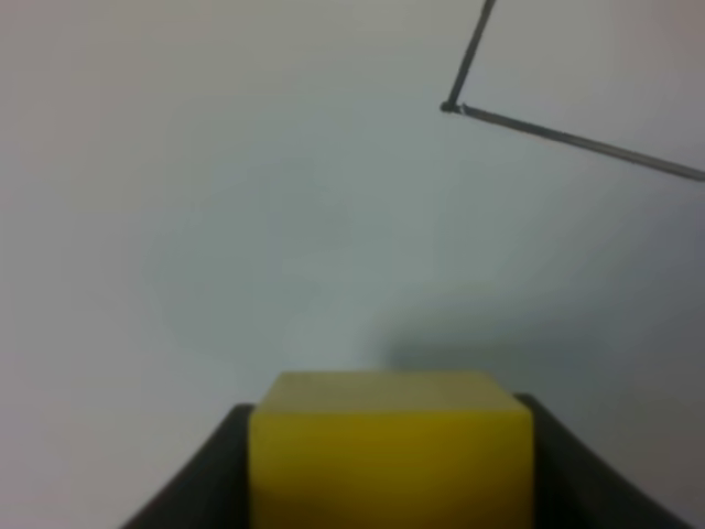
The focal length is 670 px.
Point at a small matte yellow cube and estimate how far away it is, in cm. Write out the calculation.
Position in the image: (412, 449)
Edge pixels: (249, 450), (532, 450)
Size in pixels = 532 - 249 = 283 px
True size ~ 3.9 cm
Depth = focal length * true size / size in pixels = 670 * 3.9 / 283 = 9.2 cm
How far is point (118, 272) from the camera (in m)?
0.203
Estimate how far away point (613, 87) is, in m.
0.173
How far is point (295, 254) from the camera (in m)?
0.190
